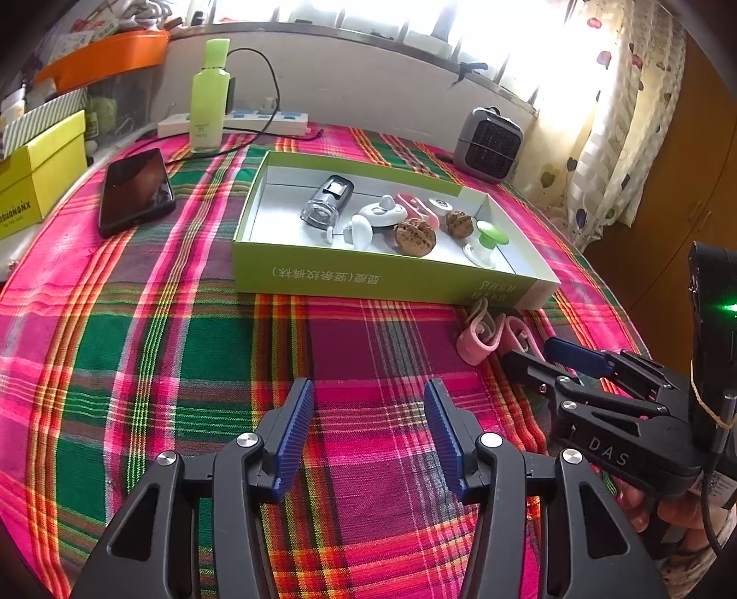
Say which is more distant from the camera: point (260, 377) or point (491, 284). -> point (491, 284)
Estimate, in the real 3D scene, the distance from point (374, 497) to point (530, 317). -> 7.4 inches
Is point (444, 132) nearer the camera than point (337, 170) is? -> nope
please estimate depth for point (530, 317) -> 8.3 inches
